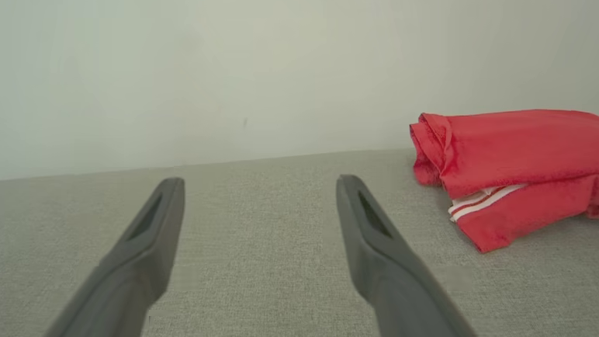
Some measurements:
**Distance from the point at [56, 213] to the point at [378, 4], in cm? A rough figure will do. Tell me briefly.**
Just about 52 cm.

**I want to know how far the point at [240, 12] is from the camera. (in cm) A rough figure will do. Tell me briefly.**
Somewhere near 59 cm.

**Find the distance between the point at [378, 4] and the camera. (in cm) A rough figure will do. Tell me briefly.**
Somewhere near 58 cm.

